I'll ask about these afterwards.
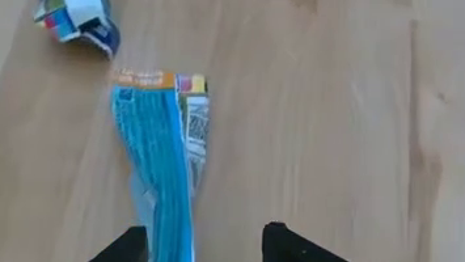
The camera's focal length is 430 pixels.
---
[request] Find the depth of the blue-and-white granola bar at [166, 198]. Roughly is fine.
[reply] 6 inches.
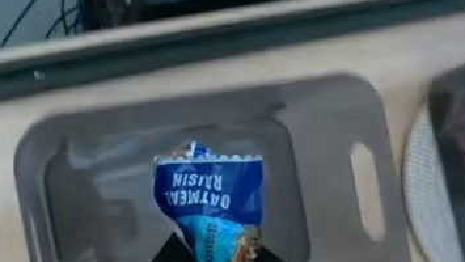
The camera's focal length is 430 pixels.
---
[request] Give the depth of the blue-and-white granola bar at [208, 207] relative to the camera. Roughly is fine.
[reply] 3 inches.
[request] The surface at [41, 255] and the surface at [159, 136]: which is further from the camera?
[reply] The surface at [159, 136].
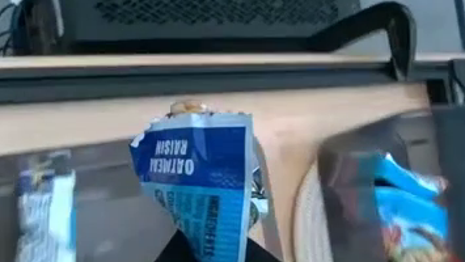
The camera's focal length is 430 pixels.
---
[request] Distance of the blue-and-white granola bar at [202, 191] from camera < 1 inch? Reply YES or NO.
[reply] NO.
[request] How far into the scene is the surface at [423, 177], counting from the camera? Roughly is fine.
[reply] 16 inches.
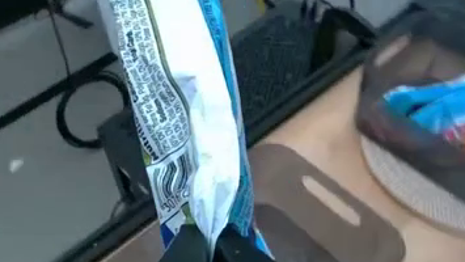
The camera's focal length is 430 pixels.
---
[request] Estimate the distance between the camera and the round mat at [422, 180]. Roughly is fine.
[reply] 17 inches.
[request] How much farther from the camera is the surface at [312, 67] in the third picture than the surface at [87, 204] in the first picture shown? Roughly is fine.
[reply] 9 inches.
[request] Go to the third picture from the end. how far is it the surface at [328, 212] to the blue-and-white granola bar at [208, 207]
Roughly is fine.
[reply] 10 inches.
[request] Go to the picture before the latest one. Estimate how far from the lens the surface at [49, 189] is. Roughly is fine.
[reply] 10 inches.
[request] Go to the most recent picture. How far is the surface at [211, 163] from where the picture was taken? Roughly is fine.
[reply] 4 inches.
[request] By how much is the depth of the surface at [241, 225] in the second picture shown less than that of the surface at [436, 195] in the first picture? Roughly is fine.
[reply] 4 inches.
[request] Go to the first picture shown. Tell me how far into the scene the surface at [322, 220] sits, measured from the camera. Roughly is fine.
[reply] 7 inches.
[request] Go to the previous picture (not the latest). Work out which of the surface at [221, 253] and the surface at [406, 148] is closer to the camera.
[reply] The surface at [221, 253].
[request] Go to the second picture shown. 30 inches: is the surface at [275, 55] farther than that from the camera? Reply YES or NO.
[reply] NO.
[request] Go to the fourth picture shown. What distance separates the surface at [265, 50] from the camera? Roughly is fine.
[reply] 38 inches.
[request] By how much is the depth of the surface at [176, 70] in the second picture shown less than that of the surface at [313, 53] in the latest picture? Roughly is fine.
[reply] 12 inches.
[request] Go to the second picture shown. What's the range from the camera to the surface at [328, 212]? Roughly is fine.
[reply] 13 inches.
